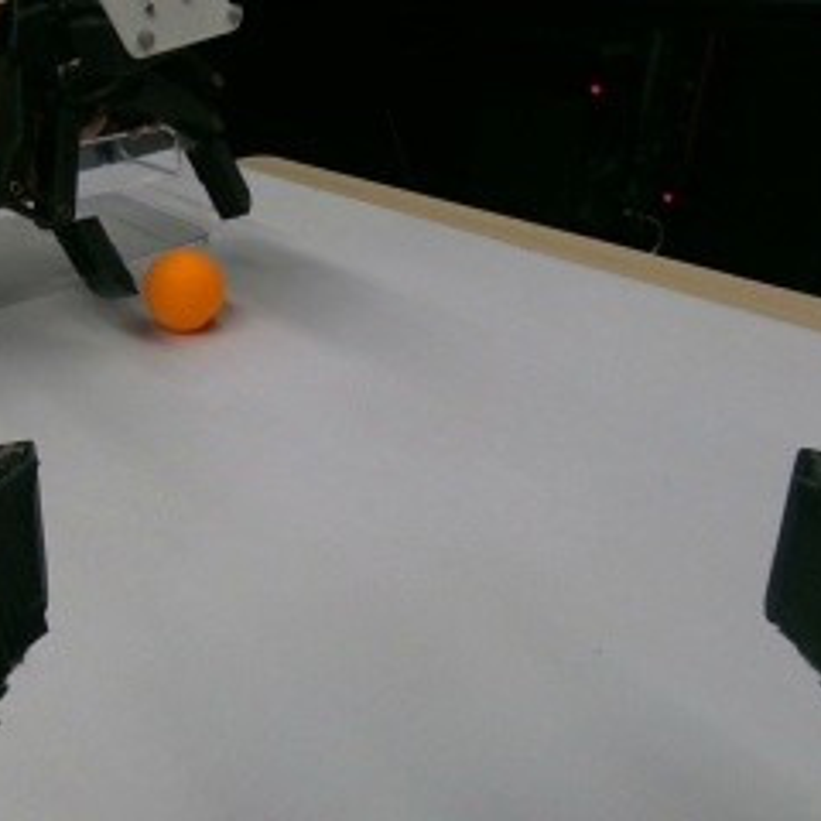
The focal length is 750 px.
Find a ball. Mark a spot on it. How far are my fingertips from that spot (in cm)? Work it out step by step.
Where the fingertips would meet: pixel (389, 453), depth ≈ 11.2 cm
Ball: pixel (186, 289), depth ≈ 36.0 cm
Forward = object depth − fingertip depth = 36.0 − 11.2 = 24.8 cm
Right of the fingertips ≈ -7.8 cm
Down from the fingertips ≈ -6.5 cm
Straight-line distance = √(forward² + right² + down²) = √(24.8² + (-7.8)² + (-6.5)²) = 26.8 cm
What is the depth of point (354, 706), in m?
0.191
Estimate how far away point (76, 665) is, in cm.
20.5
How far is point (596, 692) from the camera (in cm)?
19.1
